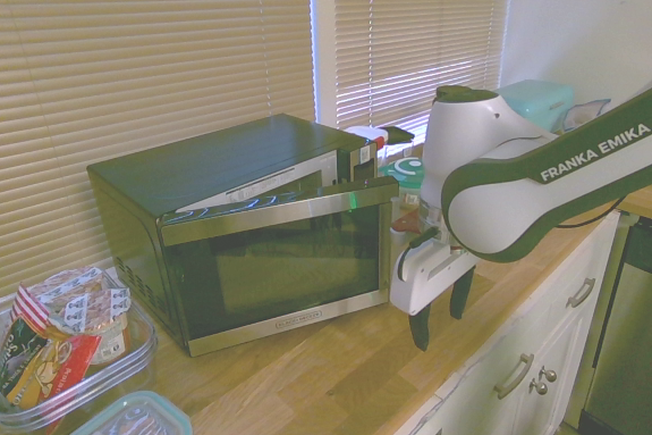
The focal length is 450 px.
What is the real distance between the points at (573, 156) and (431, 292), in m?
0.269
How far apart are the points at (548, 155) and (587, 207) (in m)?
0.051
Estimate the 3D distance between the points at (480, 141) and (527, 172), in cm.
12.0
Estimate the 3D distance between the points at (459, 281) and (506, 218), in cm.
28.8
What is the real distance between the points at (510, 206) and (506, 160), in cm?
4.3
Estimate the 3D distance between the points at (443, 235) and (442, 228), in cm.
0.9
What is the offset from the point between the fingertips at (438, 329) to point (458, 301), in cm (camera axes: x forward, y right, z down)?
1.0, 3.2, -3.8
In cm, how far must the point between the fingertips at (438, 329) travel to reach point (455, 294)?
5.6
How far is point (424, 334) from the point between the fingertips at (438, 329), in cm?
6.5
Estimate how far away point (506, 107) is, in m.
0.486
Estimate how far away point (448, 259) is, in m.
0.569
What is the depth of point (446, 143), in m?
0.498
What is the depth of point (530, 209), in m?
0.378
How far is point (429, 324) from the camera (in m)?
0.598
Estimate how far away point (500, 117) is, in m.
0.478
